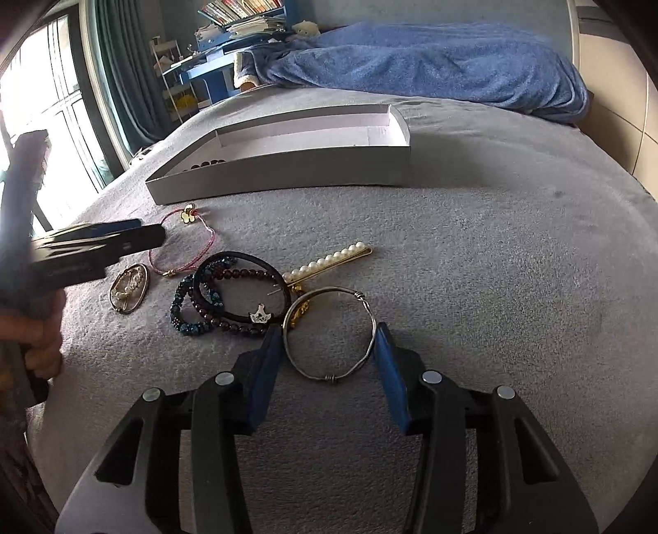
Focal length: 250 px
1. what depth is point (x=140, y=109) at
The depth is 48.4 in.
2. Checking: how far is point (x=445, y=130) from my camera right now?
Around 12.6 in.
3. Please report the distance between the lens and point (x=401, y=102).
Maybe 17.5 in.
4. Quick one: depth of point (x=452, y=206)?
Close to 7.0 in.
